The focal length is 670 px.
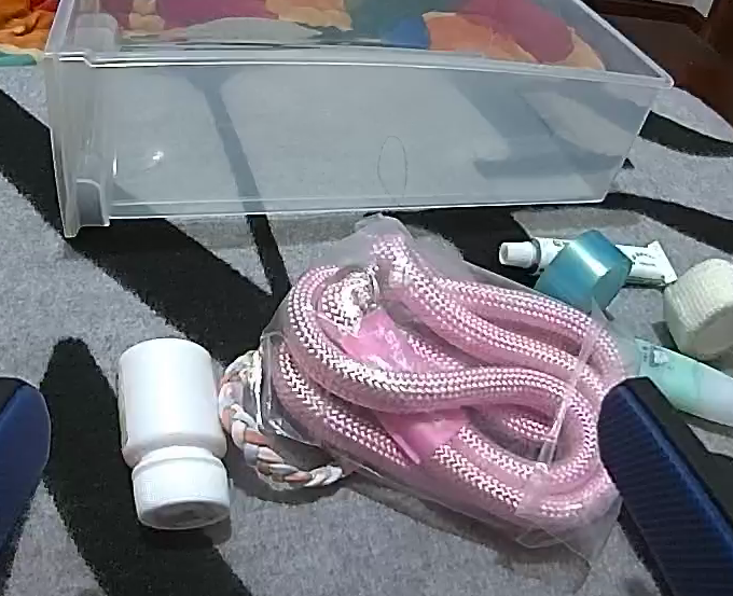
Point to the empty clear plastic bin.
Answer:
(356, 104)

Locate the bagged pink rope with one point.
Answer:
[431, 385]

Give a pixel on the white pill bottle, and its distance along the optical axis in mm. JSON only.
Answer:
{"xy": [173, 432], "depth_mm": 165}

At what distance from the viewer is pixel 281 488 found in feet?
0.617

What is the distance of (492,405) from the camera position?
19.4 centimetres

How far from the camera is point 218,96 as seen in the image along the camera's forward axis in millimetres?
211

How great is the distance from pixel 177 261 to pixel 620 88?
19.5 cm

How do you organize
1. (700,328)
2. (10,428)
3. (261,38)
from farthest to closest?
1. (261,38)
2. (700,328)
3. (10,428)

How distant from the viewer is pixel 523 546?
0.189 meters

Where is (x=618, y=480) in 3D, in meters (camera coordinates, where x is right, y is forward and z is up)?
(0.042, 0.104, -0.032)

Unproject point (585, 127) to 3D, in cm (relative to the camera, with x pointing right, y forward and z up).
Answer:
(9.6, 27.1, 7.1)

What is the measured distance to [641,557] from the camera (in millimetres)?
190

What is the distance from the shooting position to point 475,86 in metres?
0.237

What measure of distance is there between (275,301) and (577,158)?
0.151 m

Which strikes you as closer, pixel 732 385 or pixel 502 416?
pixel 502 416

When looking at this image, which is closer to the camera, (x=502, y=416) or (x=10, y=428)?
(x=10, y=428)

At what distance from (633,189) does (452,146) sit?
0.430 ft

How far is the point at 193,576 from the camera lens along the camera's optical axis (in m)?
0.164

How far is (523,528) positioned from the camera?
0.597 feet

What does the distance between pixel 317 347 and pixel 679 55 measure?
7.781ft
